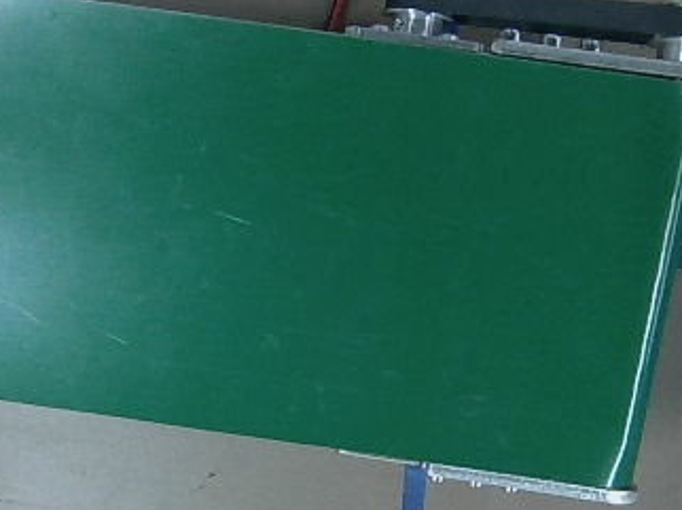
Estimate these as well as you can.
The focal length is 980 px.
Depth check: which is nearer the camera, the point at 350,430 or the point at 680,388? The point at 350,430, I think.
Guess how far the point at 460,210 is from the lens. Close to 358 millimetres.
The point at 416,506 vs the point at 566,117: is the first one nearer the camera? no
